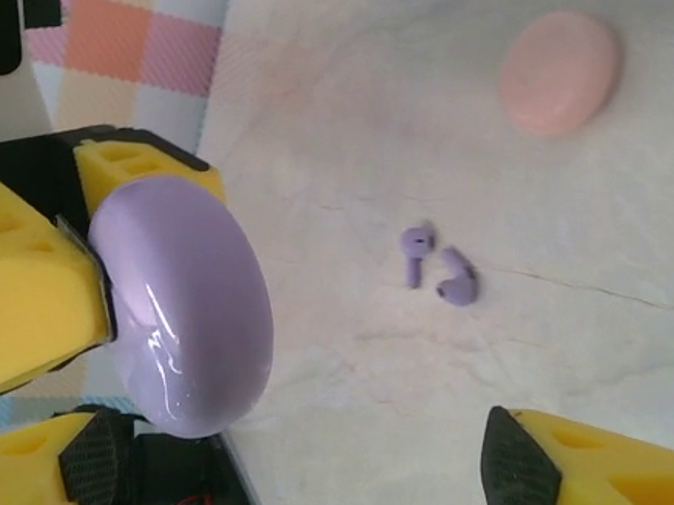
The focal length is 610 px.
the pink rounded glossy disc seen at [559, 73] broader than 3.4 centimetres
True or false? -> True.
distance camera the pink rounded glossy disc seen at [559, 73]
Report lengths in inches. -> The camera is 9.1 inches from the pink rounded glossy disc seen at [559, 73].
